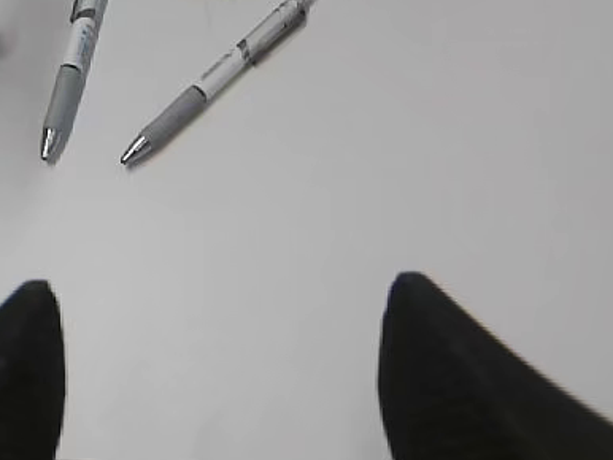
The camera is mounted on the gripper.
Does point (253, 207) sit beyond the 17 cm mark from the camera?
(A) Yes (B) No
(A)
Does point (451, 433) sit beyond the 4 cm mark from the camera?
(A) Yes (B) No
(A)
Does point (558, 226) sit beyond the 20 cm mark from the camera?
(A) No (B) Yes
(B)
